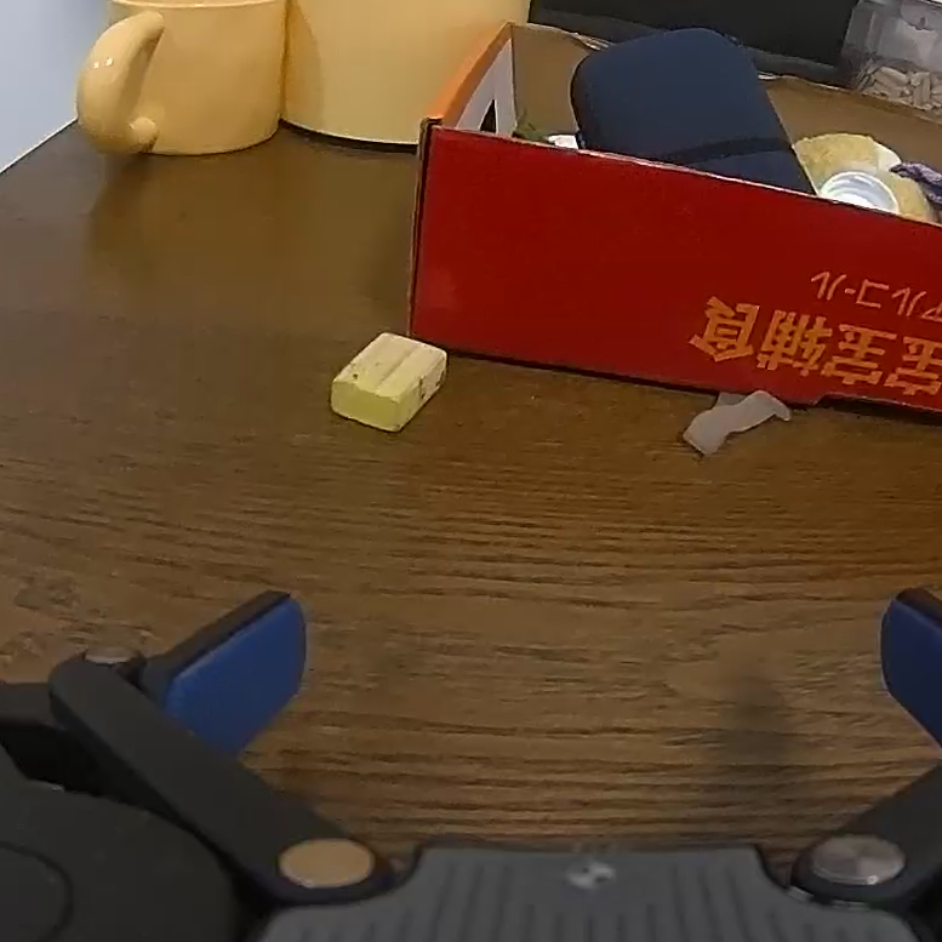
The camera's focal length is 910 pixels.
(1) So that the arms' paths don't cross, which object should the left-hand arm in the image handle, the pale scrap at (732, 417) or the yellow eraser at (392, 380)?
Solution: the yellow eraser
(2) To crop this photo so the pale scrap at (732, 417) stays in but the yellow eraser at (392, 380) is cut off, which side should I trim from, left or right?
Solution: left
